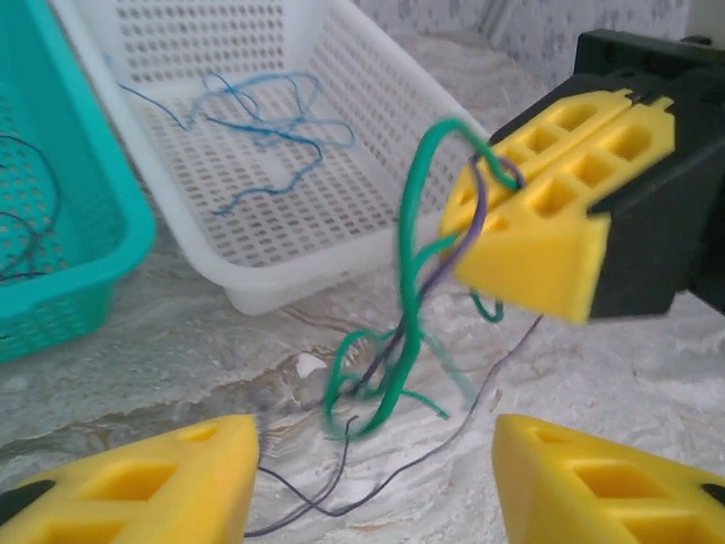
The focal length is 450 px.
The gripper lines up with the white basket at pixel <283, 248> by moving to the left.
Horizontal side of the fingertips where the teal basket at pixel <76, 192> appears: left
